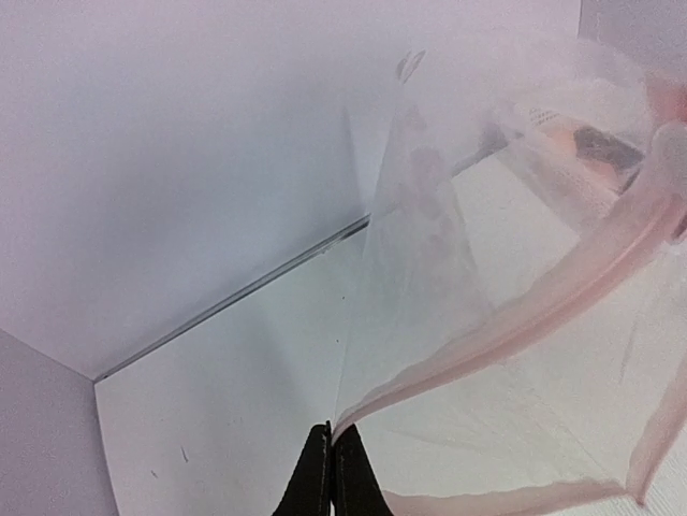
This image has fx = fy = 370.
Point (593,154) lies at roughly 0.492 meters from the camera.
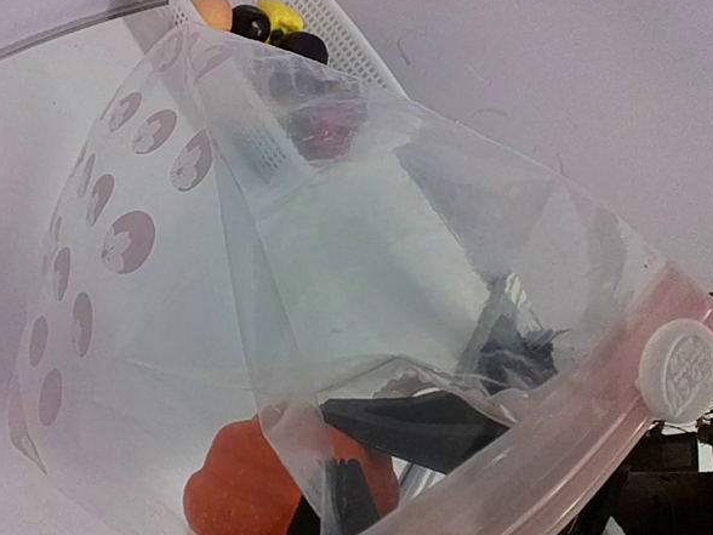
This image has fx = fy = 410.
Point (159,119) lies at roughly 0.392 meters from the camera.
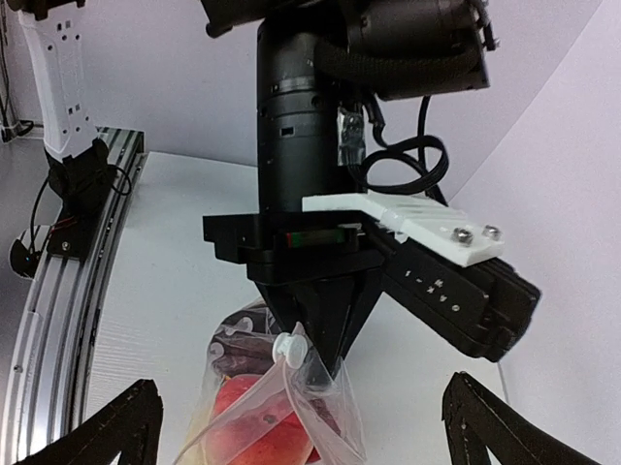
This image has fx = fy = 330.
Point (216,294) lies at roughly 0.478 meters from the camera.
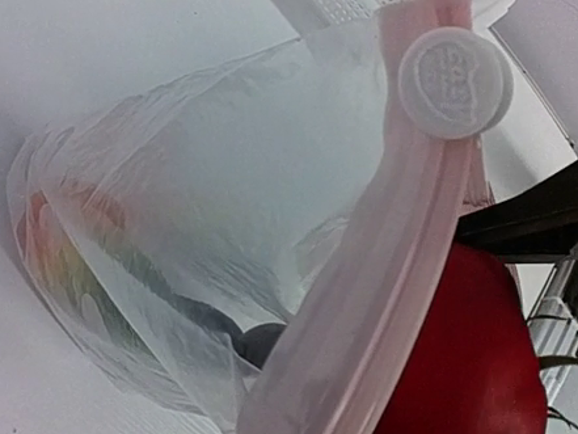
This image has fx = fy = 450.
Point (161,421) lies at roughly 0.341 meters from the camera.
